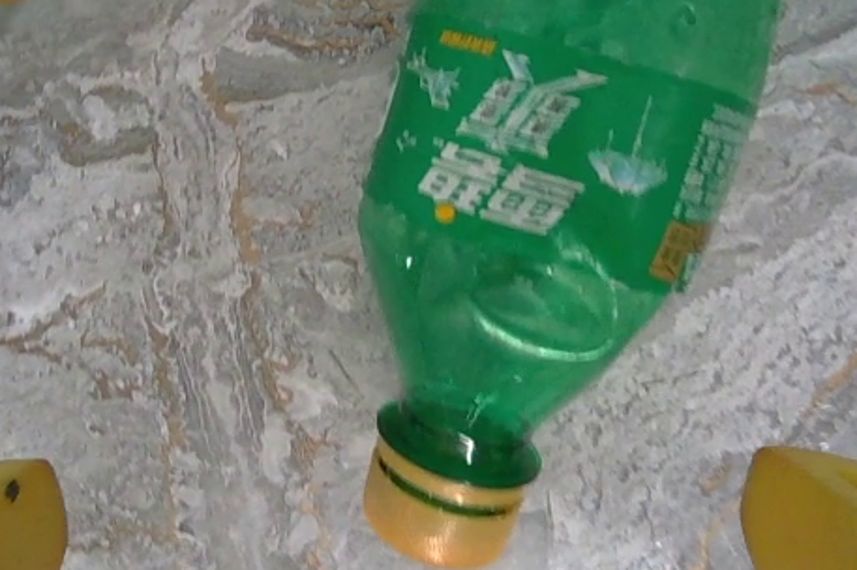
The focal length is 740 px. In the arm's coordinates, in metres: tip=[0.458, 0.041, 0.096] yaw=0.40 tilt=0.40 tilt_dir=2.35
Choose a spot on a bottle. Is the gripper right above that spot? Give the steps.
Bottle: at (584, 66)
Spot straight below the gripper: (434, 401)
Error right in the image ≈ 0.023 m
Error up in the image ≈ 0.054 m
Image right, in the arm's axes = (cos(yaw), sin(yaw)) = (cos(0.40), sin(0.40)) = (0.921, 0.389)
Image up, in the arm's axes = (-sin(yaw), cos(yaw)) = (-0.389, 0.921)
Move = error right * image right + error up * image up = 0.023 * (0.921, 0.389) + 0.054 * (-0.389, 0.921) = (0.000, 0.059) m
Goal = tip + move = (0.458, 0.041) + (0.000, 0.059) = (0.458, 0.100) m
Length of the move = sqrt(0.000^2 + 0.059^2) = 0.059 m
Lined up (within 0.02 m)? 0.059 >= 0.02, so no
